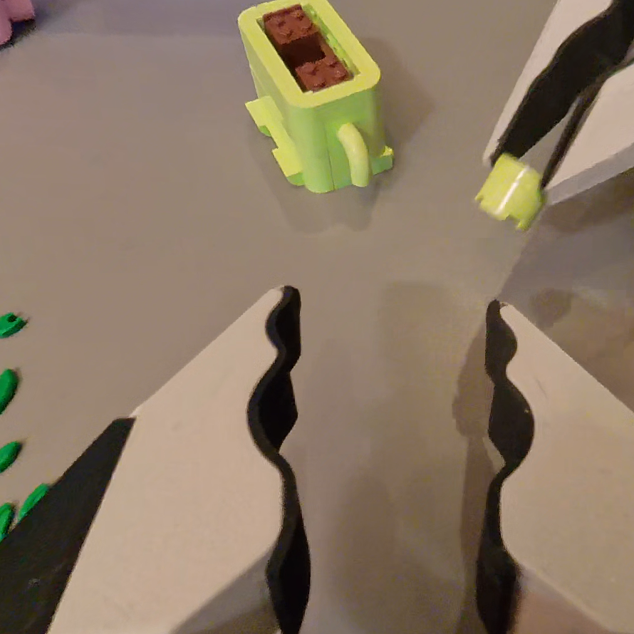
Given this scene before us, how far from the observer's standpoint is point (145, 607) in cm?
6.7

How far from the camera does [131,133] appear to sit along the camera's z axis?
271 millimetres

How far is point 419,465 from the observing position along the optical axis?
170 millimetres

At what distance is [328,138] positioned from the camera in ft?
0.71

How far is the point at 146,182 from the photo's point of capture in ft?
0.83

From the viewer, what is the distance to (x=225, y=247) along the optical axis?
8.98 inches
